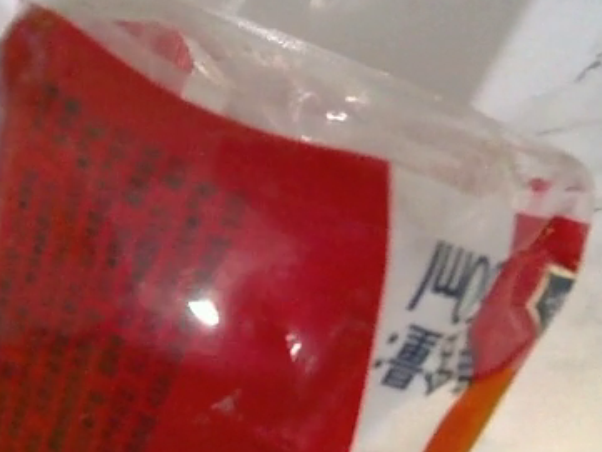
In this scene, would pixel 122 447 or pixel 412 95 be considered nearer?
pixel 122 447

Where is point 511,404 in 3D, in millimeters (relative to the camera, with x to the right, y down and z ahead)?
(35, 30, 113)

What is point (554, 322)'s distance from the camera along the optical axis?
0.109 metres

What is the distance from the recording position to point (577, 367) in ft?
0.362

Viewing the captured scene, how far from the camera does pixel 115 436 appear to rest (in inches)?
2.29

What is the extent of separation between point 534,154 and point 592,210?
13 millimetres

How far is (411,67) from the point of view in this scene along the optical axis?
0.103m

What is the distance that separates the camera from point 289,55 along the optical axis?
0.335 feet

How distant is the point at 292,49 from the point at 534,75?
1.43 inches

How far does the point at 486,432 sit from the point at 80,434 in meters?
0.077

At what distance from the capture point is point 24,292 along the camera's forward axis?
59mm

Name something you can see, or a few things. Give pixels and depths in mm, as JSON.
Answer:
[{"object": "red-labelled bottle", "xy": [177, 386], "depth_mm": 56}]

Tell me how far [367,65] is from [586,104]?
0.032 m

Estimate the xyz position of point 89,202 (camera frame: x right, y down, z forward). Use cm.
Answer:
(-1.8, -0.2, 5.6)

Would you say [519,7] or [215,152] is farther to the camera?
[519,7]

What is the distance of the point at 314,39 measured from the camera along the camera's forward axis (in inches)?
4.09

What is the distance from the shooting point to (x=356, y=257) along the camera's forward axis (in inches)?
2.14
